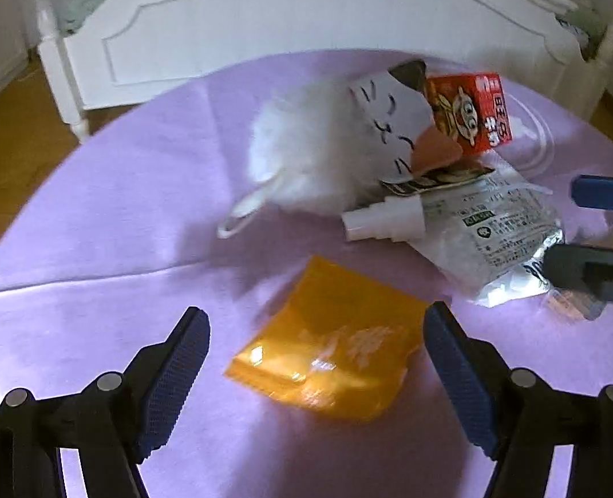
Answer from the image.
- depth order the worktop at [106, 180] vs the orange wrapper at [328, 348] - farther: the worktop
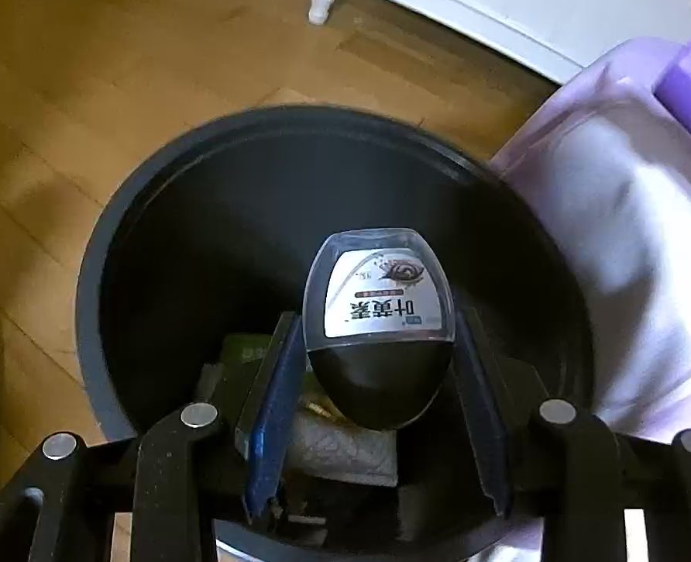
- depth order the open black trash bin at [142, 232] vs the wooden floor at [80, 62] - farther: the wooden floor
